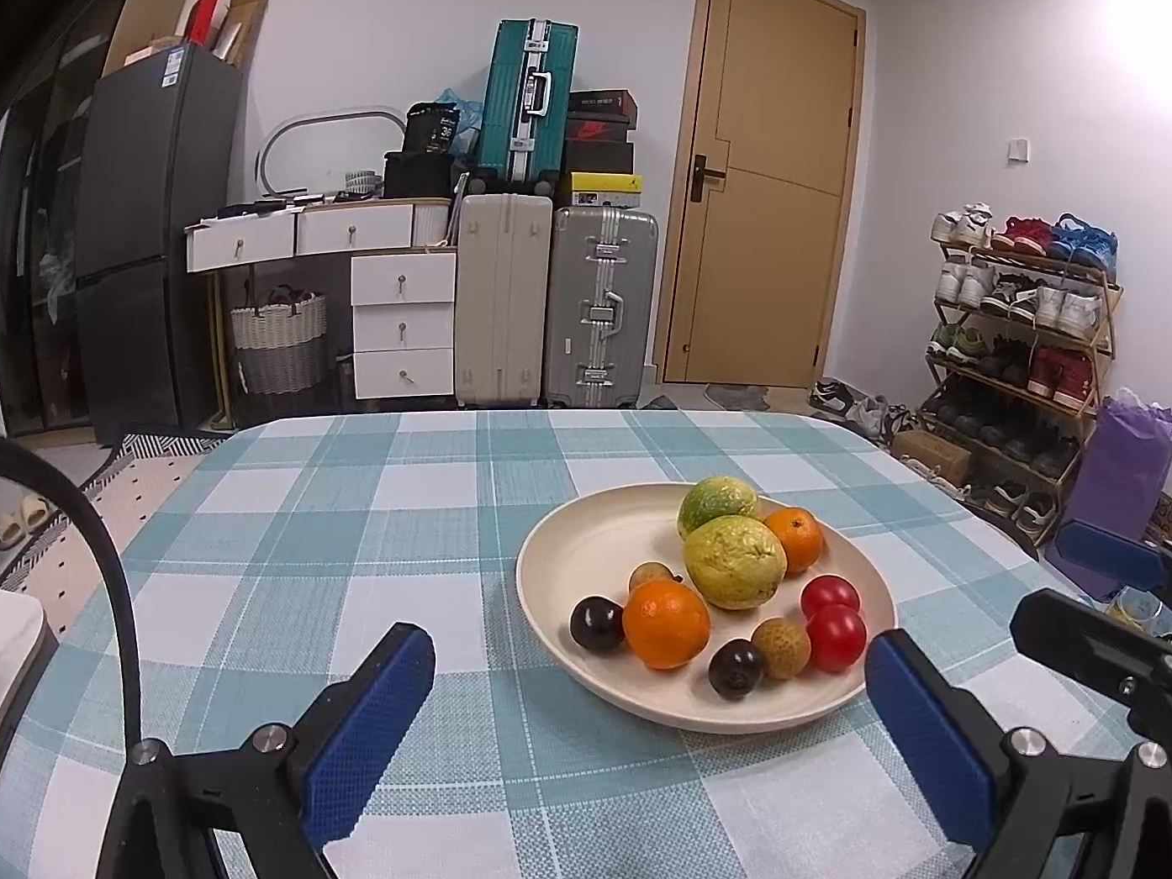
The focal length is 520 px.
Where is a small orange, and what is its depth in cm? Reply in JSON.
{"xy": [664, 618], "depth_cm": 20.9}
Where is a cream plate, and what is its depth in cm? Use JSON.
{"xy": [585, 549], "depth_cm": 29.8}
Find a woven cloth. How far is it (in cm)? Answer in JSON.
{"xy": [547, 849], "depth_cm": 14.2}
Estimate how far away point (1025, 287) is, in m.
1.25
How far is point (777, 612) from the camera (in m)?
0.27
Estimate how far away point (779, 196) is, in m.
2.13
